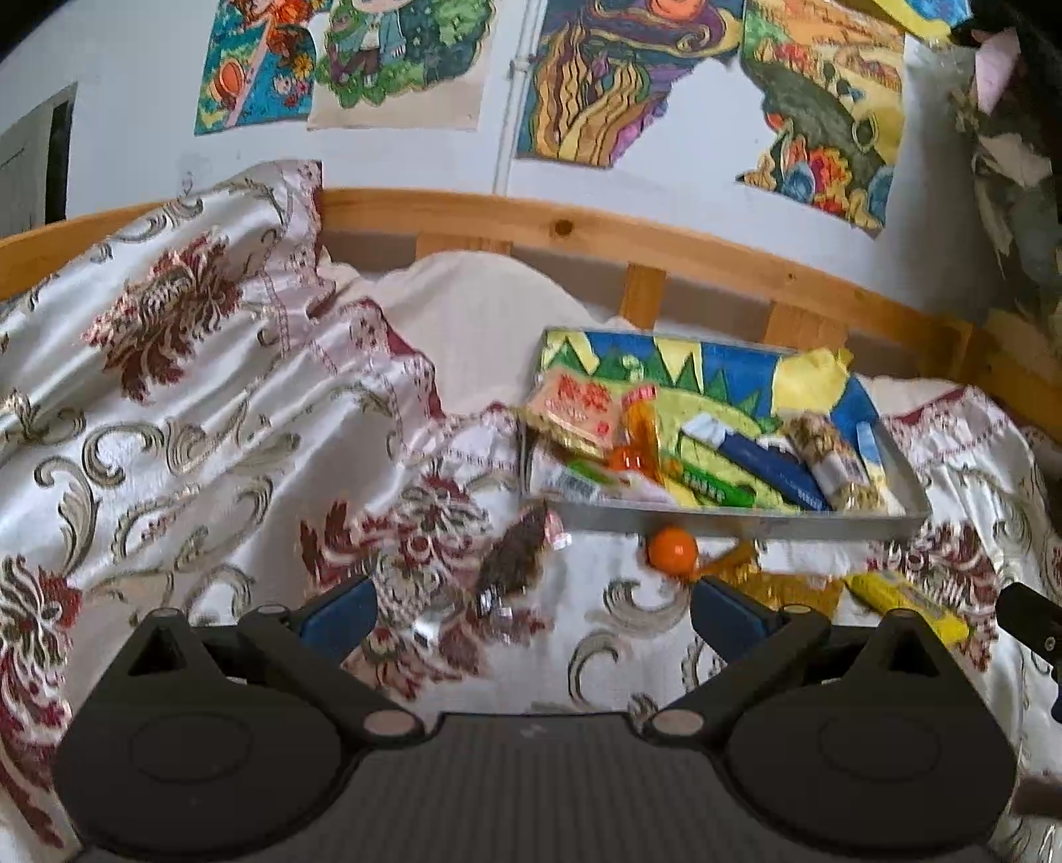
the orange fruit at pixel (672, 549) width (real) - 35 millimetres
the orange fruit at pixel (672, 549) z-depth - 310 millimetres
